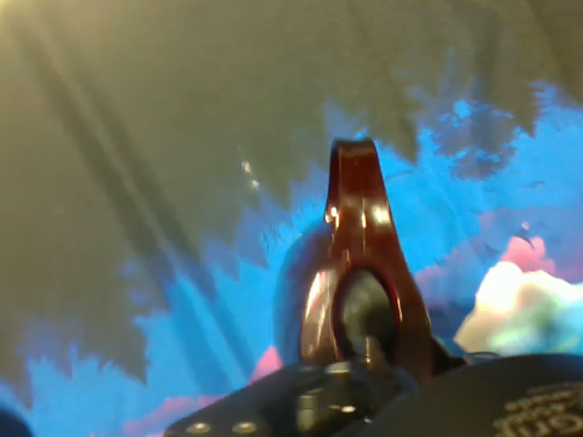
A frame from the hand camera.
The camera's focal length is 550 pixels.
Q1. Work out how far pixel [453, 21] is from the camera's viewpoint. I need it in centimetres.
A1. 43.5 cm.

Q2. How far into the scene is pixel [577, 148], counting from the camera (centimetres)?
A2. 43.6 cm.

Q3. From where this photo was taken, how far away is pixel [118, 147] (centimetres)?
A3. 43.2 cm.

Q4. What is the distance between the camera and pixel [317, 137] (centimetres)?
A4. 43.5 cm.

Q5. What's the depth of pixel [115, 399] in this frame (centimetres)?
A5. 43.2 cm.

Q6. How much distance separates the camera from pixel [373, 51] (centimetres)?
A6. 43.5 cm.

